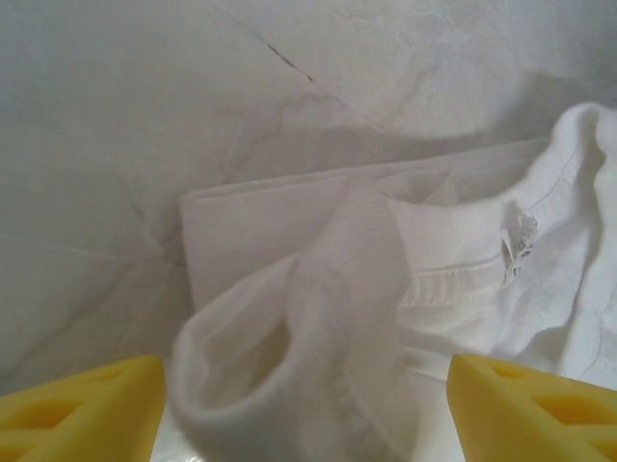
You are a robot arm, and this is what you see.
What is the fingertip distance to the collar label seen at (521, 241)? Give it in m. Digits only.

0.09

Is the closest approach of the TCP's axis to the t-shirt seen at (318, 318) within 0.04 m?

yes

